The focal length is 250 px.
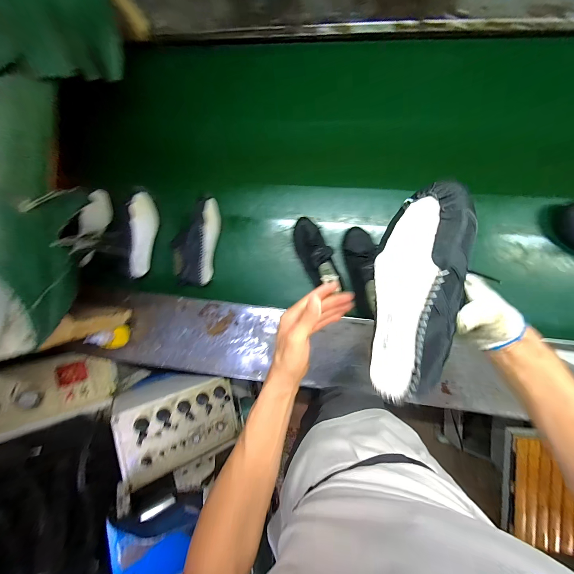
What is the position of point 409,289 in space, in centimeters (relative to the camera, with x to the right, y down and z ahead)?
(14.1, 0.3, 28.6)

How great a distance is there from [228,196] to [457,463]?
1679mm

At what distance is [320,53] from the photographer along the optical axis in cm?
55.4

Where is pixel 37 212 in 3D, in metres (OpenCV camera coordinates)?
(-0.488, -0.146, 0.484)

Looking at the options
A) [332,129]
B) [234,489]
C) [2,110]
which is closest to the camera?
[234,489]

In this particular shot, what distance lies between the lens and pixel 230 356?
2.481 feet

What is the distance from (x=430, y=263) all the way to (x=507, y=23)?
794 millimetres

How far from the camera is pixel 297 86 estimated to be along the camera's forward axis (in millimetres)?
607

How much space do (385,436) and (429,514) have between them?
195 mm

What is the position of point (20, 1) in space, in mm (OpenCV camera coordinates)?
(-455, -486, 422)

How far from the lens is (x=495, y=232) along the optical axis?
2.285 feet

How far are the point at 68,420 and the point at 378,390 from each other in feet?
3.270

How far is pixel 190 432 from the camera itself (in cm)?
79.5

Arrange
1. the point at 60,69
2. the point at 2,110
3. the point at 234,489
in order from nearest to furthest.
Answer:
1. the point at 234,489
2. the point at 2,110
3. the point at 60,69

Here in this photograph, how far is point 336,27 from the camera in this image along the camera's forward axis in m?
0.670

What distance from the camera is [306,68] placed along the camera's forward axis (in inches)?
22.80

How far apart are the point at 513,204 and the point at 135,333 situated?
3.858ft

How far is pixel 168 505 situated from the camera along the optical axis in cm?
75.0

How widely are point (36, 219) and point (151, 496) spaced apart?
0.797 metres

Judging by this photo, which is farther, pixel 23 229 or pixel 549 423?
pixel 23 229

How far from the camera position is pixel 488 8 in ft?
2.155

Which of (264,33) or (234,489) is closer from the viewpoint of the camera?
(234,489)

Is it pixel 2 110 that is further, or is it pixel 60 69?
pixel 60 69
